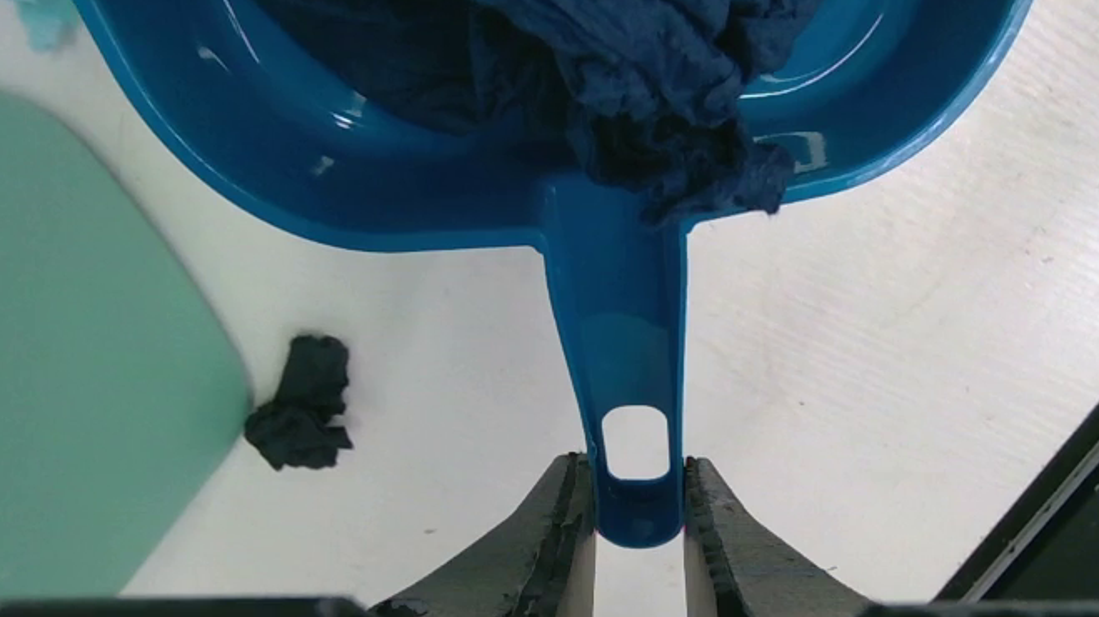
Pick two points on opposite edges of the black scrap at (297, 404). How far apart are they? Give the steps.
Actual span ≈ 6.3 cm
Opposite edges: (297, 336), (297, 466)
Span in the image = 466 − 336 = 130 px
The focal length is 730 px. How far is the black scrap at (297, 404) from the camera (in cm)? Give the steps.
Depth = focal length × actual span ÷ span in the image = 730 × 6.3 ÷ 130 = 35.4 cm
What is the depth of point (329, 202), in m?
0.104
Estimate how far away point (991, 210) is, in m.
0.307
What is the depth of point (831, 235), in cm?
31.1
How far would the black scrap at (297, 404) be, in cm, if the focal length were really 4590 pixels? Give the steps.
Depth = focal length × actual span ÷ span in the image = 4590 × 6.3 ÷ 130 = 222.4 cm
